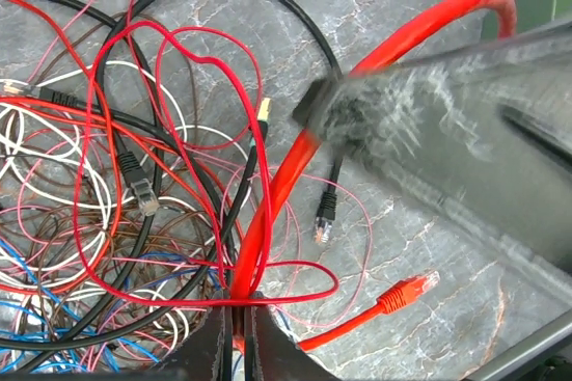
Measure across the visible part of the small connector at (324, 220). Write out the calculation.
Real span ≈ 4.3 cm
Opposite edges: (319, 243), (331, 192)
Span in the image = √((331 − 319)² + (243 − 192)²) = 52 px
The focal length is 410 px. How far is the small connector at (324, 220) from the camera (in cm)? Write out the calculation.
Distance = focal length × real span ÷ span in the image = 410 × 4.3 ÷ 52 = 33.9 cm
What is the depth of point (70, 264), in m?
0.275
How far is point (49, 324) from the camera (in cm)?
27.0
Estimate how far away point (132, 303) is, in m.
0.286
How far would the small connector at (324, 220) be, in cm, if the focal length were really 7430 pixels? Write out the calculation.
Distance = focal length × real span ÷ span in the image = 7430 × 4.3 ÷ 52 = 614.4 cm
